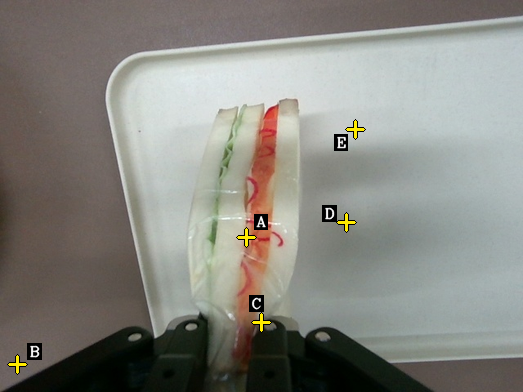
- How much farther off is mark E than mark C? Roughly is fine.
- 11 centimetres
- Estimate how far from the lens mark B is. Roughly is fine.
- 31 centimetres
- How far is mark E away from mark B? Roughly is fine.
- 38 centimetres
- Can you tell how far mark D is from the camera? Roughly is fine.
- 25 centimetres
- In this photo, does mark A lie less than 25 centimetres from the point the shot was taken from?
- yes
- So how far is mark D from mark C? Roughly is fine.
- 15 centimetres
